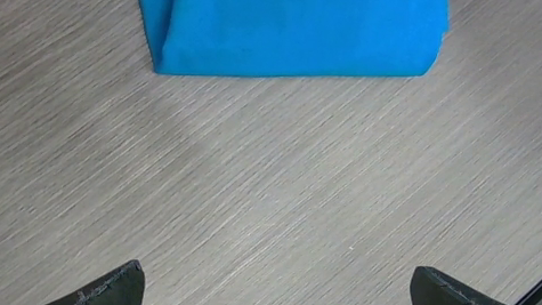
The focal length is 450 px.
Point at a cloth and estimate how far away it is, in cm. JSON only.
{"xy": [250, 7], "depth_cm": 29.8}
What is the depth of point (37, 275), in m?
0.306
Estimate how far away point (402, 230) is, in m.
0.397
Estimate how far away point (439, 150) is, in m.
0.392
